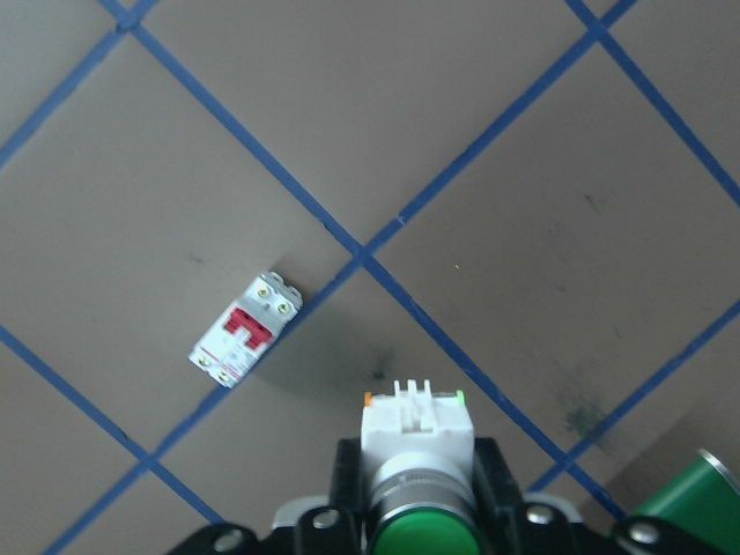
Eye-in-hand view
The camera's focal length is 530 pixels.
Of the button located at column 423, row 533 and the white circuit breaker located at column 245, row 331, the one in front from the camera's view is the button.
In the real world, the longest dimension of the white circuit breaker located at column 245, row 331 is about 9 cm.
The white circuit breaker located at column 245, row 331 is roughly 4 cm across.
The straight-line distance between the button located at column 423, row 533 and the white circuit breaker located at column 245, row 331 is 28 cm.
